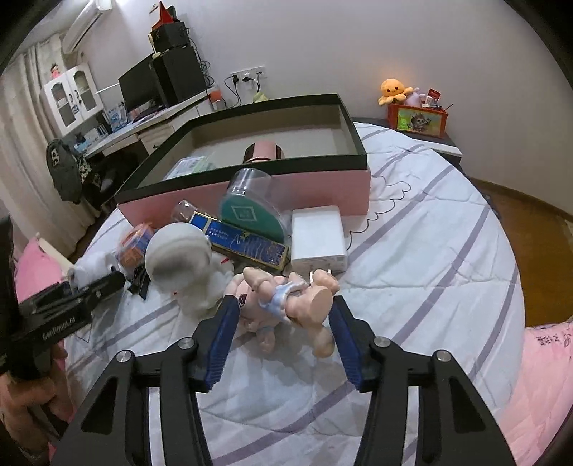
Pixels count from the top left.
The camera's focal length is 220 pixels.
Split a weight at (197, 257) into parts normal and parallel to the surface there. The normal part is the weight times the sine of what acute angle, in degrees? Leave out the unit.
11
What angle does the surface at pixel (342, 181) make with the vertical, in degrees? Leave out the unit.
1
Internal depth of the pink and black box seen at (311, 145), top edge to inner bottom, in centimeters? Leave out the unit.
5.3
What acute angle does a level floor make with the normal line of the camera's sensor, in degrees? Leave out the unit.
46
